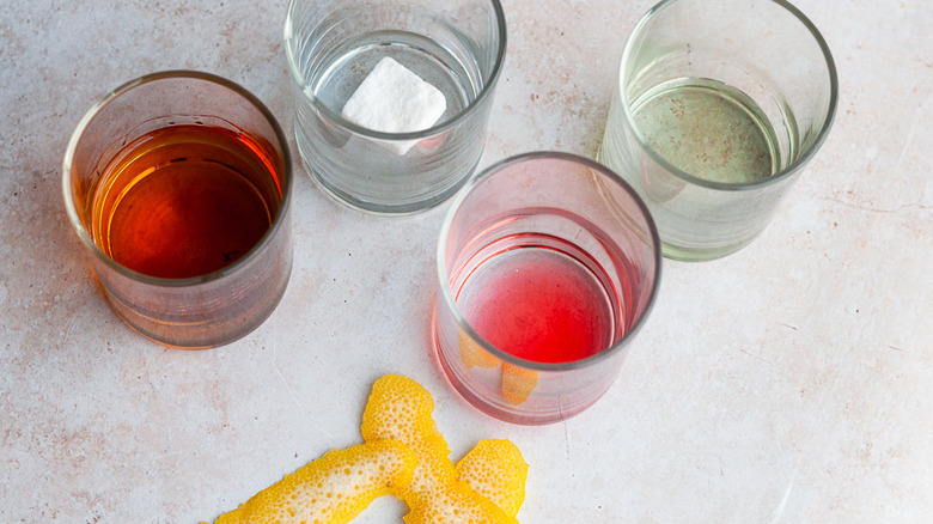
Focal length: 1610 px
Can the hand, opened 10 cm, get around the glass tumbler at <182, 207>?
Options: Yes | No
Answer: Yes
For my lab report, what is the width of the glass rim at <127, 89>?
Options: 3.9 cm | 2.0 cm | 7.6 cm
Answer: 7.6 cm
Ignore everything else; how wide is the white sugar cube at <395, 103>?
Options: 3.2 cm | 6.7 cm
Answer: 3.2 cm
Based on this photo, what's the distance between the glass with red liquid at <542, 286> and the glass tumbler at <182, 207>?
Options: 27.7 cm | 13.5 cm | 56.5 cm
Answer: 13.5 cm
